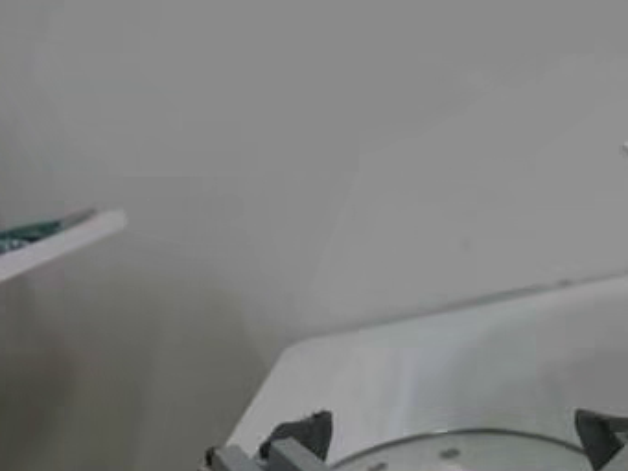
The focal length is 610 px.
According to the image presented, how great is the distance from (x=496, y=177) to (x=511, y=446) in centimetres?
34.1

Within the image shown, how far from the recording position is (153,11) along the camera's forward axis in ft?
2.357

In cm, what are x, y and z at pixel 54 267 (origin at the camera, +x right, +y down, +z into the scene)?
(-31.9, 4.3, 82.4)

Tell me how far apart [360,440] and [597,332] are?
249mm

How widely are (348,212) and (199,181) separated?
7.07 inches

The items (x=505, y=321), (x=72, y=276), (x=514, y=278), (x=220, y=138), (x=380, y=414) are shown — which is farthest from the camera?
(x=72, y=276)

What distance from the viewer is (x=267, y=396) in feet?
2.047

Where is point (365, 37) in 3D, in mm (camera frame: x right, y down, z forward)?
(58, -212, 666)

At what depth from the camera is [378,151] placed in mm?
691

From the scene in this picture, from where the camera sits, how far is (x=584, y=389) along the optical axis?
0.449m

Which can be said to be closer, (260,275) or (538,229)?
(538,229)

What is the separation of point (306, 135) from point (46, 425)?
547 millimetres

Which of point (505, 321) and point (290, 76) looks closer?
point (505, 321)

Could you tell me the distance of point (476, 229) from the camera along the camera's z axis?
68.2cm

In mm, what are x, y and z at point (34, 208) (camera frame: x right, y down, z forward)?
(-335, -30, 811)

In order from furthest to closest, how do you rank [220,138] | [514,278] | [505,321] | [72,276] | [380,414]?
[72,276] → [220,138] → [514,278] → [505,321] → [380,414]

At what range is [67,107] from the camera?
770 millimetres

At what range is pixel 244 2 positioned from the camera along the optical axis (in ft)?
2.267

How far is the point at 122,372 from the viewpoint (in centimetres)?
83.8

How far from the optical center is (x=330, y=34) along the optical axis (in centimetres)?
67.5

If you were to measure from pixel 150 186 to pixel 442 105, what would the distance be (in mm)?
359

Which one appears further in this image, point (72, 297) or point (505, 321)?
point (72, 297)

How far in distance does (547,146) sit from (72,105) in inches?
21.50
